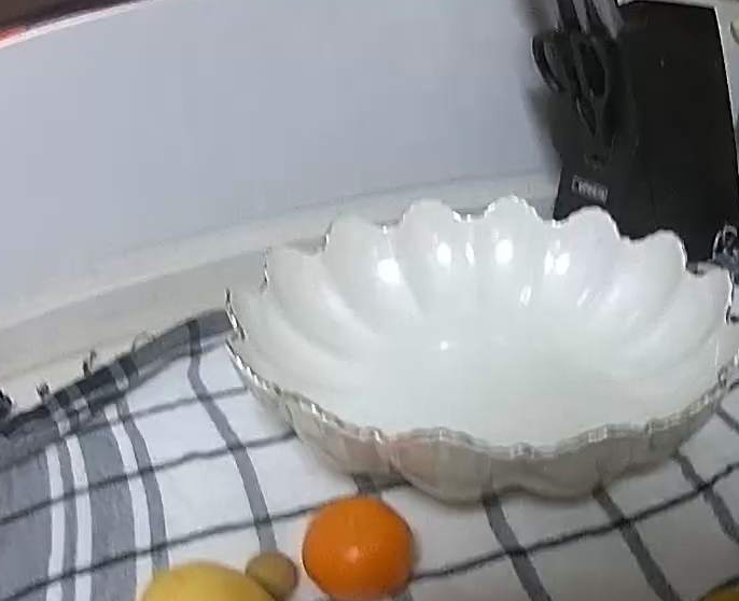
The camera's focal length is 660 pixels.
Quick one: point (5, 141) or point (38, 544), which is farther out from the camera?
Point (5, 141).

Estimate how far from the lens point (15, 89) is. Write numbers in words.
Forty-one centimetres.

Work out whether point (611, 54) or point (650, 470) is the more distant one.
Point (611, 54).

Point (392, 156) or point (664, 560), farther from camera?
Point (392, 156).

